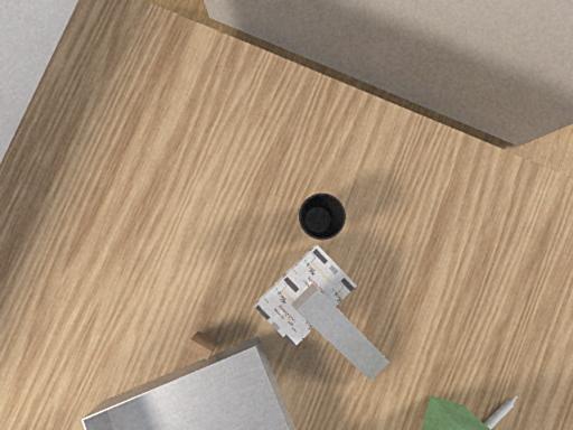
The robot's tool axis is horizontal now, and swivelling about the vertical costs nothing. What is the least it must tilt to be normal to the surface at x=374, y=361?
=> ~59°
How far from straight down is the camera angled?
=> ~4°
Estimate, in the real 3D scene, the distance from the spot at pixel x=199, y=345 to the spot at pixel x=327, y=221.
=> ~10.7 in
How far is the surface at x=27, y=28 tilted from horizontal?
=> ~90°
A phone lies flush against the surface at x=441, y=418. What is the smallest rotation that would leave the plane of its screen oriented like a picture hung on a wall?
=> ~0°
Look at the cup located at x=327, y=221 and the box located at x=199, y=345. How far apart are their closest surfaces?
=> ~8.6 in
